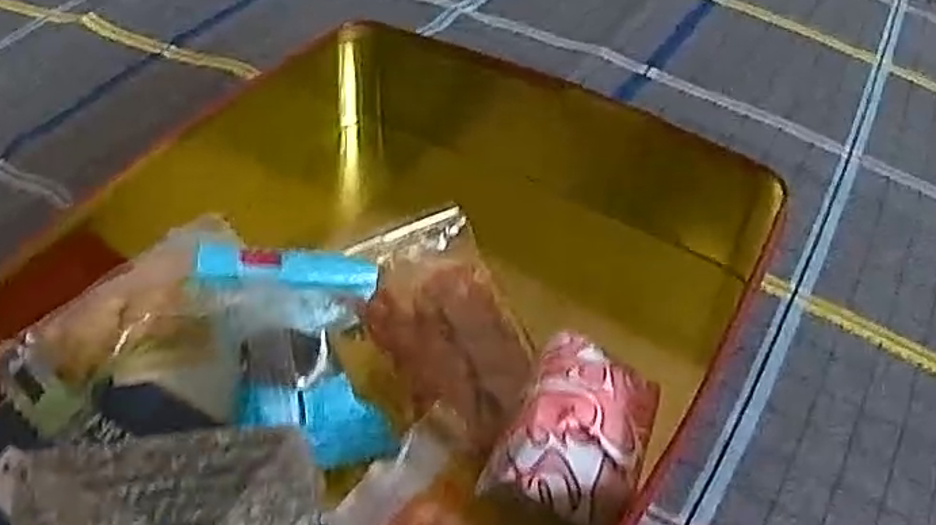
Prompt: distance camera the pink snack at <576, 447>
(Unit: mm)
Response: 174 mm.

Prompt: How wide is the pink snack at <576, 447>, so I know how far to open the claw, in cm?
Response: 2.9 cm.

